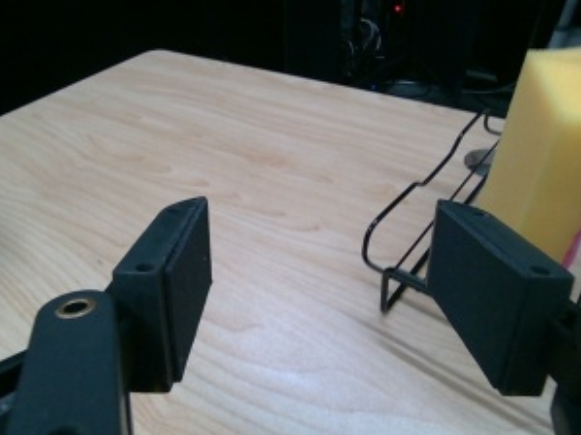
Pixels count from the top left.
Q: Can you tell how far the spot at pixel x=428, y=167 is from the camera?
A: approx. 0.377 meters
Q: Work out how far the spot at pixel x=356, y=232 is from the camera's viewpoint.
A: approx. 0.321 meters
Q: From the camera's viewpoint, is the spot at pixel x=296, y=185 closer in than the spot at pixel x=230, y=45? Write 1 for yes and 0 for no.
A: 1
Q: Depth to the spot at pixel x=271, y=74, please.
A: approx. 0.560 meters
Q: i need the depth for the spot at pixel x=453, y=216
A: approx. 0.093 meters
Q: Give me the range from the camera to the spot at pixel x=241, y=98.
A: approx. 0.514 meters
Q: How far from the spot at pixel x=428, y=167 is the spot at pixel x=296, y=185?
A: approx. 0.119 meters
